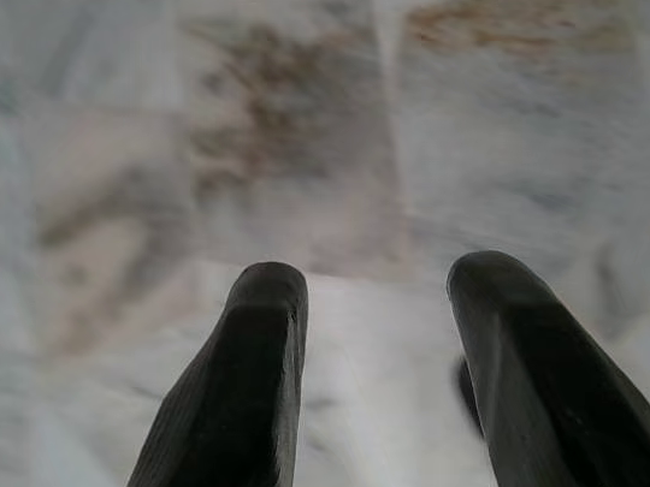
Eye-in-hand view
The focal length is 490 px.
* **camera depth of the point at x=406, y=206:** 656 millimetres
* **camera-to-point at x=19, y=144 distance:** 914 millimetres
* **the point at x=82, y=144 depth:** 876 millimetres
* **the point at x=40, y=318 range from camera:** 862 millimetres
* **the point at x=135, y=39 camera range:** 869 millimetres
* **distance from the point at x=140, y=332 to the point at x=40, y=318:** 204 millimetres
